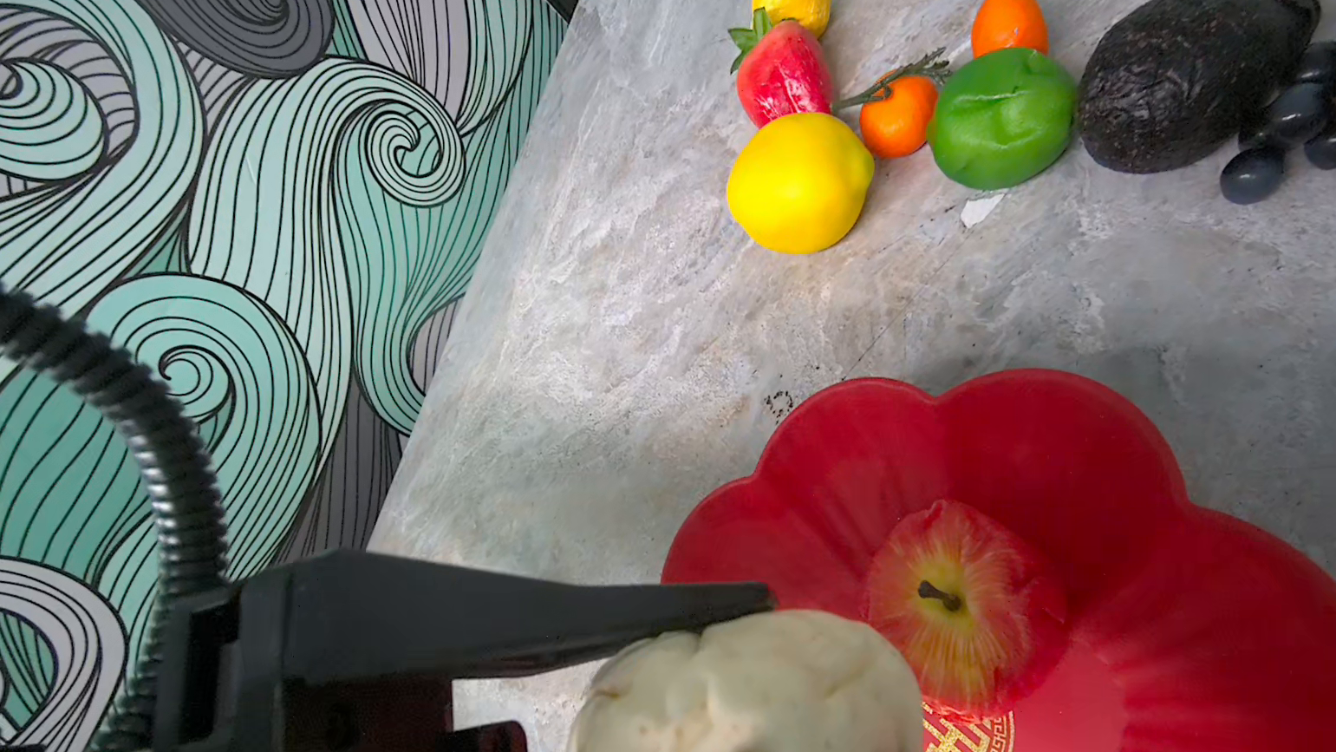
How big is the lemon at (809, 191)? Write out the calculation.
Real span ≈ 7.3 cm
Edge pixels: (754, 136), (849, 231)
Span in pixels = √((849 − 754)² + (231 − 136)²) = 134 px
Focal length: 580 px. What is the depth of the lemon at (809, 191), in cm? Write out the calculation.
Distance = focal length × real span / span in pixels = 580 × 7.3 / 134 = 31.6 cm
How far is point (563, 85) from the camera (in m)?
0.648
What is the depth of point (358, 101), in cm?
59.5
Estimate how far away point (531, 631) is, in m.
0.097
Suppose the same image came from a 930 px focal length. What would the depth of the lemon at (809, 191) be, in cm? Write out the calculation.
Distance = focal length × real span / span in pixels = 930 × 7.3 / 134 = 50.7 cm
